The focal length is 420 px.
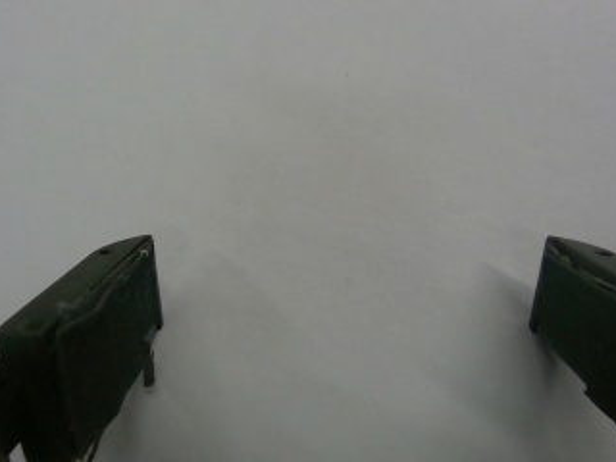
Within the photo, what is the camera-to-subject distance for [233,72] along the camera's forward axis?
140 millimetres

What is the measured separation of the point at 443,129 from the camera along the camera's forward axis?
12.8cm

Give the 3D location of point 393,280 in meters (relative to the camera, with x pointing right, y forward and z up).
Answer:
(0.022, 0.108, -0.013)

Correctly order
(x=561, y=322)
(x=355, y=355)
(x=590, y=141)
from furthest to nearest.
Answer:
(x=590, y=141) → (x=355, y=355) → (x=561, y=322)

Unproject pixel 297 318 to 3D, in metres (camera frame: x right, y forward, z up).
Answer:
(-0.003, 0.104, -0.022)

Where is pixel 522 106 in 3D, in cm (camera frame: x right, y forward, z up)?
(6.8, 13.2, 3.9)

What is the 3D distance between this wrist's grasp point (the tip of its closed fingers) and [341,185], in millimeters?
21

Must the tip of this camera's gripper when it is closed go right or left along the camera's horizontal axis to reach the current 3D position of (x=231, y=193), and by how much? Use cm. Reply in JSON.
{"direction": "left", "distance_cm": 3.1}

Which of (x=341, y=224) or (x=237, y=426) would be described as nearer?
(x=237, y=426)

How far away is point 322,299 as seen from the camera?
0.106m

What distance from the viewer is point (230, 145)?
12.7 centimetres

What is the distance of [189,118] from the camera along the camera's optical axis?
132 millimetres

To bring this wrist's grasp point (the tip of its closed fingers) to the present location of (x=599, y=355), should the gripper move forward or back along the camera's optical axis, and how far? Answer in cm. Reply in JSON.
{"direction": "back", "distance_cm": 4.2}

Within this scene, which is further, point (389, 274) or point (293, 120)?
point (293, 120)

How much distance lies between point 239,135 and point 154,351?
0.218 ft

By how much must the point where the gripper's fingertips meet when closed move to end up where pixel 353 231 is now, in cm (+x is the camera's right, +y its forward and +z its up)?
(0.3, 0.1, 0.6)

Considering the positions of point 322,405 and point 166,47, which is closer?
point 322,405

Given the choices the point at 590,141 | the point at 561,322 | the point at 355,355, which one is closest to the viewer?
the point at 561,322

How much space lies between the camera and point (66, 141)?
0.420 ft

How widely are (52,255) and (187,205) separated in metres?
0.038

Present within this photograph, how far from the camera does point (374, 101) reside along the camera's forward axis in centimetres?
13.4

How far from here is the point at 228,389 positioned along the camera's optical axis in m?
0.097

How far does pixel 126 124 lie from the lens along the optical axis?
5.15 inches

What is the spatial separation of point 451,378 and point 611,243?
59 millimetres

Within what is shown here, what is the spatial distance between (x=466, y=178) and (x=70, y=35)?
145 mm

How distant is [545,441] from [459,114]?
0.092 metres

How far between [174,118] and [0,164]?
0.053m
